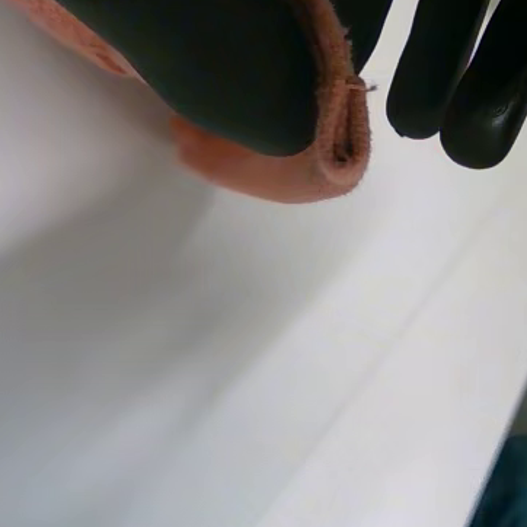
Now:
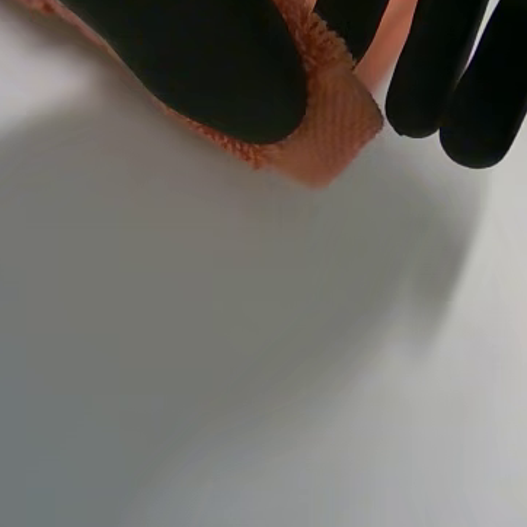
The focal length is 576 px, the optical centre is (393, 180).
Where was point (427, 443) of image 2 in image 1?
[304, 455]
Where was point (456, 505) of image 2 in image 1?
[309, 486]
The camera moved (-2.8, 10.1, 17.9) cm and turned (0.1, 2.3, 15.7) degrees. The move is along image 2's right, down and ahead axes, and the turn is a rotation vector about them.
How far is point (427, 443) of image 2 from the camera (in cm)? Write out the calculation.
Match in image 1: (304, 455)
Lens distortion: small
With the camera's turn undone = (304, 455) rotated by (-0.1, -2.3, -15.7) degrees = (359, 474)
Shift in x = 359 - 427 = -68 px
Pixels from centre = 359 - 393 = -34 px
Depth = (focal length · move right - pixels from centre · move ahead) / shift = (576 · (-2.8) - (-34) · 17.9) / (-68) = (-1612.8 - (-608.6)) / (-68) = -1004.2 / (-68) = 14.8 cm
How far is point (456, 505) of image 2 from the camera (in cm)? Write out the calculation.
Match in image 1: (309, 486)
Lens distortion: small
With the camera's turn undone = (309, 486) rotated by (-0.1, -2.3, -15.7) degrees = (372, 503)
Shift in x = 372 - 456 = -84 px
Pixels from centre = 372 - 393 = -21 px
Depth = (focal length · move right - pixels from centre · move ahead) / shift = (576 · (-2.8) - (-21) · 17.9) / (-84) = (-1612.8 - (-375.9)) / (-84) = -1236.9 / (-84) = 14.7 cm
